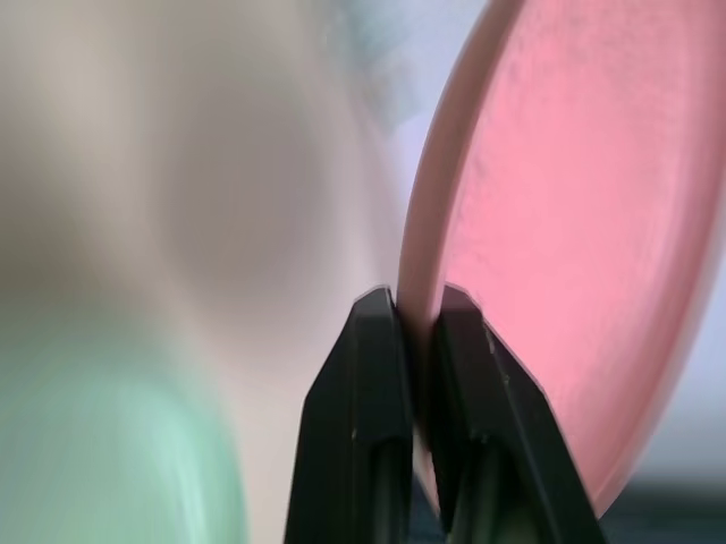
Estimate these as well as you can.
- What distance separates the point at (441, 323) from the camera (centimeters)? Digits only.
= 7.4
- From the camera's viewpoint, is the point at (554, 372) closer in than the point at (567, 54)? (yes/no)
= No.
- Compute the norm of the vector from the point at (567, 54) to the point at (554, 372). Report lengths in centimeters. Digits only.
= 10.7
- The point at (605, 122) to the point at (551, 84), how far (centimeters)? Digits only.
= 3.8
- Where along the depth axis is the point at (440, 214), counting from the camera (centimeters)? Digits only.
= 7.5
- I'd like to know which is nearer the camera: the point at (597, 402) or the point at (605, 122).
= point at (605, 122)
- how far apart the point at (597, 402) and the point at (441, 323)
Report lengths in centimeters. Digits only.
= 15.2
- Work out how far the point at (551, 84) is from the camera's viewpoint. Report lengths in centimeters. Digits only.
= 12.3
